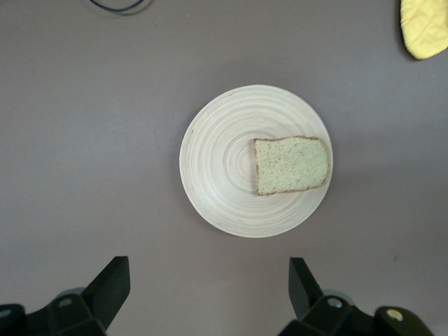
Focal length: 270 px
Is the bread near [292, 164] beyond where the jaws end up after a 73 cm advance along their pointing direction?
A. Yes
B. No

B

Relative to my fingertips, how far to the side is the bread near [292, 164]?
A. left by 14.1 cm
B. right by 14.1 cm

B

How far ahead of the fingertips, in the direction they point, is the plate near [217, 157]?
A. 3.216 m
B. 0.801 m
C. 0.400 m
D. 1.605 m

C

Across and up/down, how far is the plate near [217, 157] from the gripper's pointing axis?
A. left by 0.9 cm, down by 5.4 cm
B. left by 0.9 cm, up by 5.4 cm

B

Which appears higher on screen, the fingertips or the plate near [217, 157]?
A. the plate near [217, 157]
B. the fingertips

A

